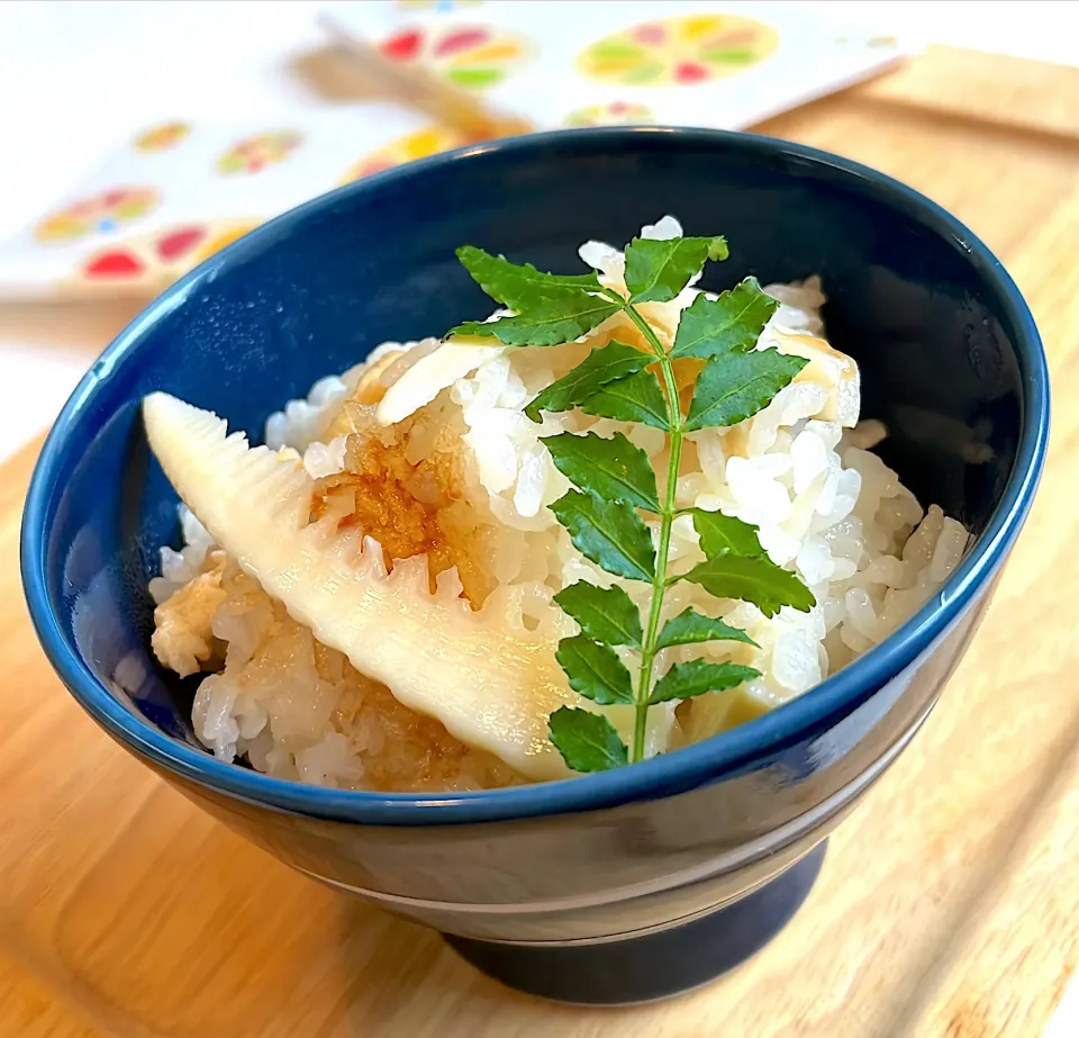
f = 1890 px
What's the range from the camera to the surface at x=1048, y=224?
Approx. 34.4 centimeters.
Given the bowl foot and the bowl rim, return the one farther from the camera.
The bowl foot.
Need depth of the green sansho leaf sprig from the camera.
Approx. 21.2 centimeters.
Report the depth value at the surface at x=88, y=826.
Approx. 27.2 centimeters.
